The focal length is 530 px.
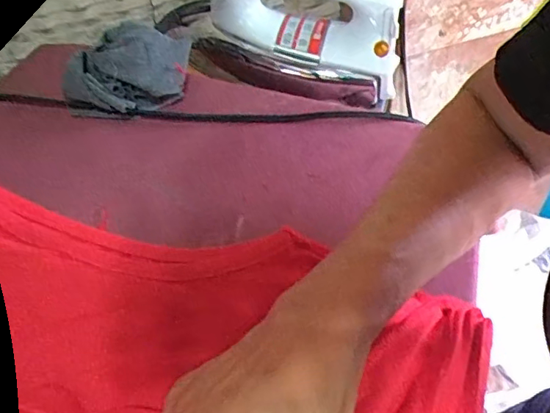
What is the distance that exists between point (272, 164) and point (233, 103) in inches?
4.02

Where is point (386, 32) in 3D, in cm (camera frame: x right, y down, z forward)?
(10.8, -16.8, 51.6)

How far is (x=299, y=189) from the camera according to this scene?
44.5 cm

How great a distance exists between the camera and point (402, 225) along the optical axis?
288 millimetres

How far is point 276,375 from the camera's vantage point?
22.5cm

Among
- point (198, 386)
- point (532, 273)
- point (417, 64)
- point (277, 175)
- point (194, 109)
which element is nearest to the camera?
point (198, 386)

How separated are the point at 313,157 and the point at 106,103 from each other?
0.187 m

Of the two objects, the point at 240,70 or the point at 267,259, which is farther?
the point at 240,70

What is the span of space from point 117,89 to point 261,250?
217 mm

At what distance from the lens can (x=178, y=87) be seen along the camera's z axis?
0.484 metres

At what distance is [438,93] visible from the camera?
73.1cm

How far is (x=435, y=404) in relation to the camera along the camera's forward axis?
280 mm

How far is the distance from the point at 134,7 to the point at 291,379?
1.828ft

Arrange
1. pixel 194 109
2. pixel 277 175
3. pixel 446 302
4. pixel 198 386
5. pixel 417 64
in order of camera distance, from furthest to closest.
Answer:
pixel 417 64
pixel 194 109
pixel 277 175
pixel 446 302
pixel 198 386

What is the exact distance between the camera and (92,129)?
0.477 m

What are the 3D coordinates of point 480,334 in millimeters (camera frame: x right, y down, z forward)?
(123, 77, 320)

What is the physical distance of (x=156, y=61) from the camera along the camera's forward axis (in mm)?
471

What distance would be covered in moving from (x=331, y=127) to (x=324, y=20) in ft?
0.439

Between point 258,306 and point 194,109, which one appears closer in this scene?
point 258,306

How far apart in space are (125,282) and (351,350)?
0.174m

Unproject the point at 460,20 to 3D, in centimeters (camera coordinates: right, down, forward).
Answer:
(23.2, -23.1, 66.6)

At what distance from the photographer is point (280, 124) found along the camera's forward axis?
485mm

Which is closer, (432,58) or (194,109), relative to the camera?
(194,109)
